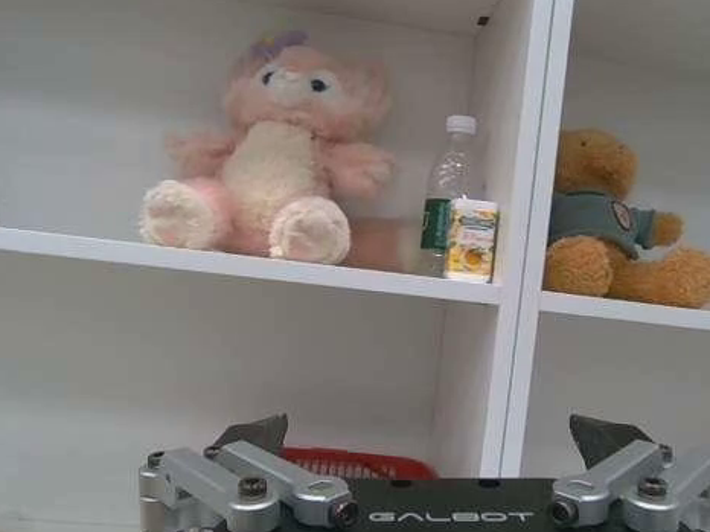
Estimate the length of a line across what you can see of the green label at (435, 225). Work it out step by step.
Actual size ≈ 5.3 cm
Edges: (433, 248), (439, 198)
Apparent size = √((439 − 433)² + (248 − 198)²) = 50 px
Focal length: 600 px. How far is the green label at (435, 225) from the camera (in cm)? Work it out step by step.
Depth = focal length × actual size ÷ apparent size = 600 × 5.3 ÷ 50 = 63.6 cm
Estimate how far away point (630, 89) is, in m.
0.810
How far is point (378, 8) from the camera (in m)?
0.724
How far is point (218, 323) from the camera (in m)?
0.748
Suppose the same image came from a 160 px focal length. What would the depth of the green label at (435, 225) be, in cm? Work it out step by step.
Depth = focal length × actual size ÷ apparent size = 160 × 5.3 ÷ 50 = 17.0 cm
